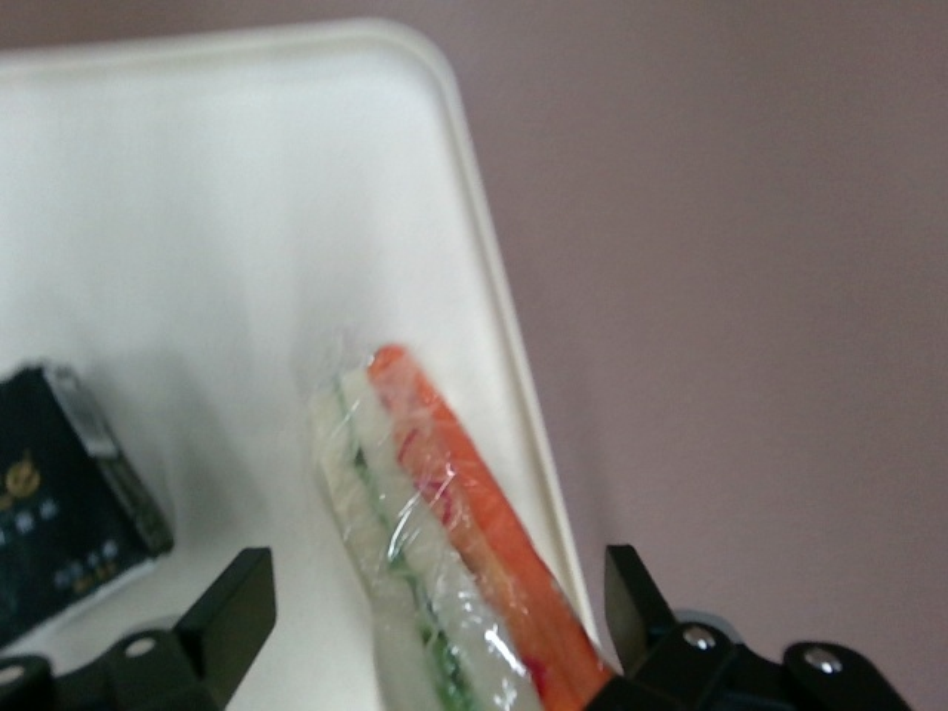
Operator: Left or right: which way must the jaws travel to line up with the small black box seen at 67,491?
[A] left
[B] right
Robot: [A]
Operator: lateral delta fingertips to the tray seen at 222,222
[A] left 9 cm
[B] right 9 cm
Robot: [A]
Operator: Tell me the along-axis distance from the gripper's tips to the sandwich seen at 430,520.
[A] 25 cm
[B] 4 cm
[C] 13 cm
[D] 7 cm
Robot: [B]
Operator: image from the wrist: is it up or down to get on the tray seen at 222,222
[A] up
[B] down
Robot: [A]
Operator: How far forward is the small black box seen at 67,491, measured from the fingertips along where the gripper points? Roughly is fine.
Robot: 2 cm
Operator: Distance the end effector must still advance to come level with the tray seen at 222,222?
[A] 4 cm
[B] 8 cm
[C] 17 cm
[D] 33 cm
Robot: [B]
